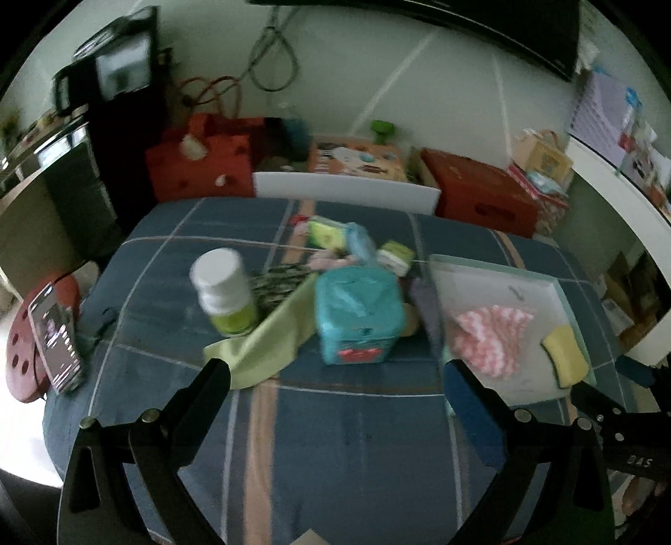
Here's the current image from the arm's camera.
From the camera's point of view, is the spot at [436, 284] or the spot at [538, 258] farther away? the spot at [538, 258]
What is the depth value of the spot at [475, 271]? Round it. ~0.38 m
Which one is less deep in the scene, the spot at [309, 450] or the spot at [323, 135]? the spot at [309, 450]
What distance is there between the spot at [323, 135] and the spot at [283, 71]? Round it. ~0.25 m
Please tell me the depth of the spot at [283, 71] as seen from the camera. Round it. ~0.53 m
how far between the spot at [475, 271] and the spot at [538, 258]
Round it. ~0.24 m
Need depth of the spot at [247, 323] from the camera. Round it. ~0.28 m
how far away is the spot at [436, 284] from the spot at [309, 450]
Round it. ~0.29 m
